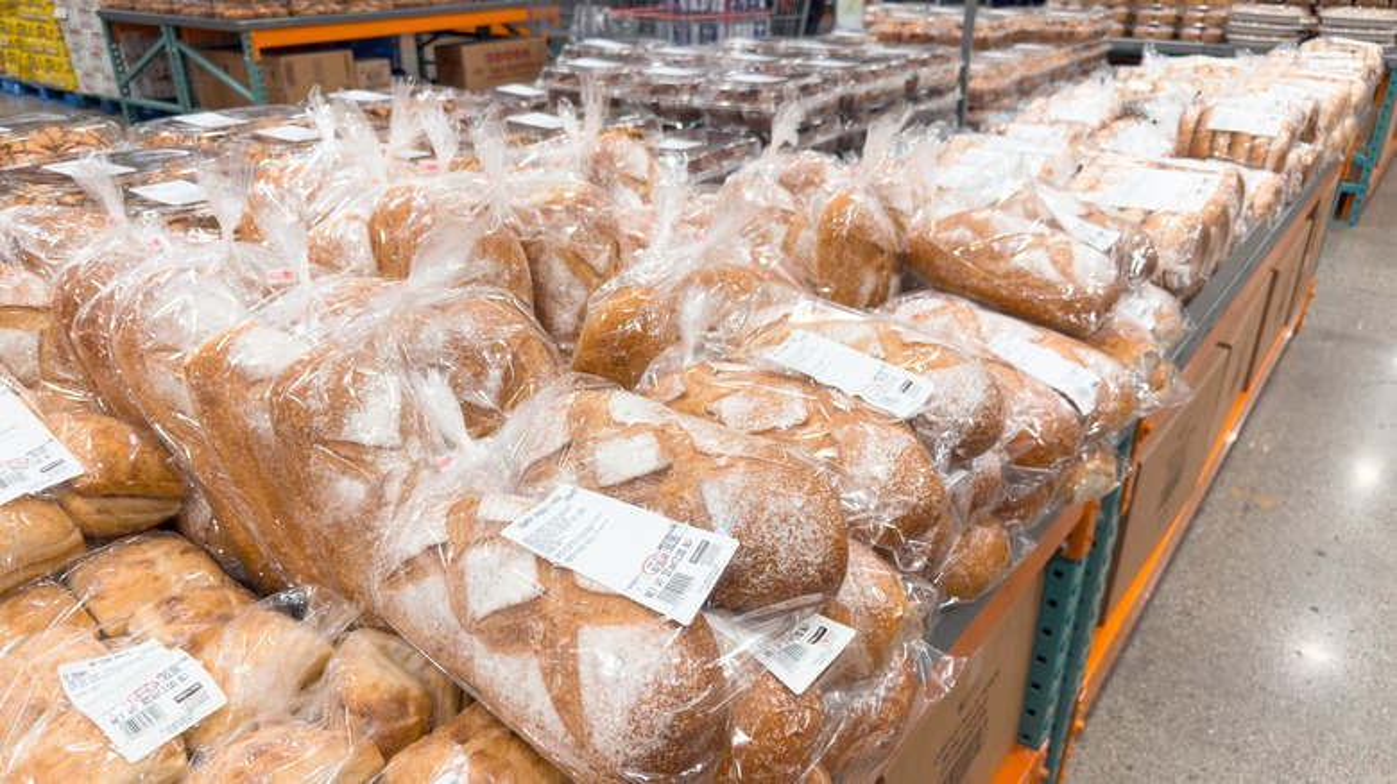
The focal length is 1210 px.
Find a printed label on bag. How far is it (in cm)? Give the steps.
Position in the image: (627, 550)
Edge pixels: (516, 519), (717, 579)
Apparent size = √((717 − 516)² + (579 − 519)²) = 210 px
True size ≈ 12.3 cm
Depth = focal length × true size / apparent size = 1210 × 12.3 / 210 = 70.9 cm
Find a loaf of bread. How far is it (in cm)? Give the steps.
Position in the image: (690, 484)
Edge pixels: (522, 409), (844, 555)
Apparent size = √((844 − 522)² + (555 − 409)²) = 354 px
True size ≈ 22.5 cm
Depth = focal length × true size / apparent size = 1210 × 22.5 / 354 = 76.9 cm
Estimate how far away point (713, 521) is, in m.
0.73
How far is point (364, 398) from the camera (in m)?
0.82
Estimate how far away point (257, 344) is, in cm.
85.1
